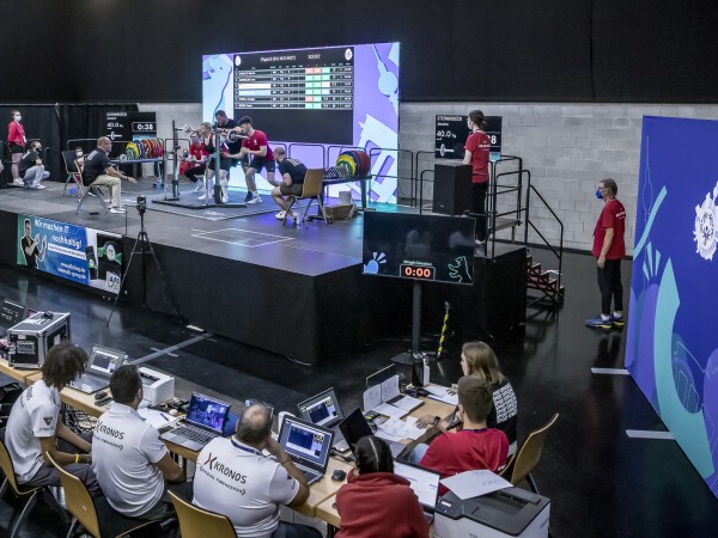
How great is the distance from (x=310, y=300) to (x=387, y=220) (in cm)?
117

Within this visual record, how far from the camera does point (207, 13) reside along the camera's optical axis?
17891mm

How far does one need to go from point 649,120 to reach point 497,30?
7.28m

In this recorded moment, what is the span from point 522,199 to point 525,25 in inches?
117

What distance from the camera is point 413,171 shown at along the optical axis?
14.8m

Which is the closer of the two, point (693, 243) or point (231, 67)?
point (693, 243)

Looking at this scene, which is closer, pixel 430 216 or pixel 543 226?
pixel 430 216

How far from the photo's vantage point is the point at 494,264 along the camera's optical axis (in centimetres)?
865

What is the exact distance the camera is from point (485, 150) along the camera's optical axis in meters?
9.48

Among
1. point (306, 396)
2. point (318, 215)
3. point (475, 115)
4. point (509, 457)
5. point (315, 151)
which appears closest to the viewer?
point (509, 457)

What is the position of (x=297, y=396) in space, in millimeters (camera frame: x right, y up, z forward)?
(-561, -1160, 7104)

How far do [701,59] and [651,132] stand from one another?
18.8 feet

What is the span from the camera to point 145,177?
1905 centimetres

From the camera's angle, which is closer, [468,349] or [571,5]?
[468,349]

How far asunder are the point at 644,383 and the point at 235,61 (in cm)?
1275

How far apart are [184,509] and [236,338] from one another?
16.0ft

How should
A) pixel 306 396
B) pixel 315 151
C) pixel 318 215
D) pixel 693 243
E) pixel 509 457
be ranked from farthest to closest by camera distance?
1. pixel 315 151
2. pixel 318 215
3. pixel 306 396
4. pixel 693 243
5. pixel 509 457

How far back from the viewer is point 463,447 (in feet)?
13.2

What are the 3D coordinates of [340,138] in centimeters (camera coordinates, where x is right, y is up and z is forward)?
(-37, 259, 1547)

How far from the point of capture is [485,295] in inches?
339

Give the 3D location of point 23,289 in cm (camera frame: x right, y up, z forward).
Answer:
(-465, -29, 1078)

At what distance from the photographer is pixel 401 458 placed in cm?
419

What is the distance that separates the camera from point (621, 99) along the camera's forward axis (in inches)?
489
